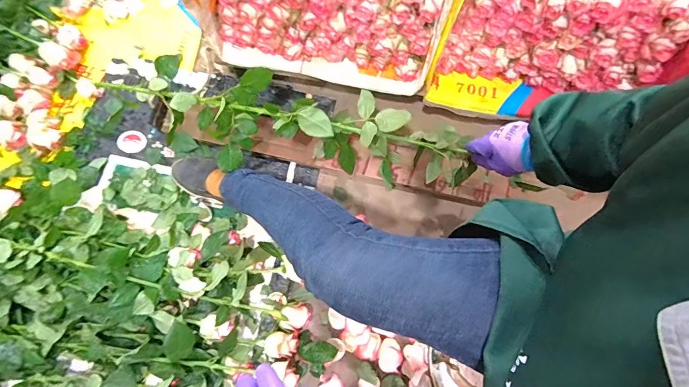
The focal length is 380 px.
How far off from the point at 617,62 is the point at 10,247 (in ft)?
3.71

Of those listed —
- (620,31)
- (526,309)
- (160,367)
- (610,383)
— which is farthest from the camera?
(160,367)

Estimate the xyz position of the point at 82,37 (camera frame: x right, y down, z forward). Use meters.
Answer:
(-0.609, -0.364, 0.881)

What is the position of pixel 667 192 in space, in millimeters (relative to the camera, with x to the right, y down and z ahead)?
(208, -1, 244)

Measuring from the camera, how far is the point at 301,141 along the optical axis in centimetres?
81.2

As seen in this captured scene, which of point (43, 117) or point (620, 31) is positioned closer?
point (620, 31)

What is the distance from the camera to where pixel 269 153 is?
2.672 feet

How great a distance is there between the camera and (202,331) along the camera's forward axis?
26.49 inches

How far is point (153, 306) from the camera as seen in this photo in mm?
691

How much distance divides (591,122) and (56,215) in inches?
36.38

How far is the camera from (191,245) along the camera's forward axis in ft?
2.47

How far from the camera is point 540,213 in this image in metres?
0.47

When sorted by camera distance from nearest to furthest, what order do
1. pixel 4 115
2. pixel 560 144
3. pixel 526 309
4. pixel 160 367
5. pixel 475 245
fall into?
pixel 526 309
pixel 475 245
pixel 560 144
pixel 160 367
pixel 4 115

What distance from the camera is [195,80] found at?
87.1 cm

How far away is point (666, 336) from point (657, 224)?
0.289ft

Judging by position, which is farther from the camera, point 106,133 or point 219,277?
point 106,133

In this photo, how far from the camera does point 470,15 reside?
24.84 inches

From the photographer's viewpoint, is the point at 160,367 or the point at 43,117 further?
the point at 43,117

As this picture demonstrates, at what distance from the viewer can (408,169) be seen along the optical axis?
79.9cm

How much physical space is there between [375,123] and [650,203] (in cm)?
43.6

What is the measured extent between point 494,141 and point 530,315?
0.960 feet

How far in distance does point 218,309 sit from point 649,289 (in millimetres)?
647

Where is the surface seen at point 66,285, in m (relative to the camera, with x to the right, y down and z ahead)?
(-0.521, 0.172, 0.710)
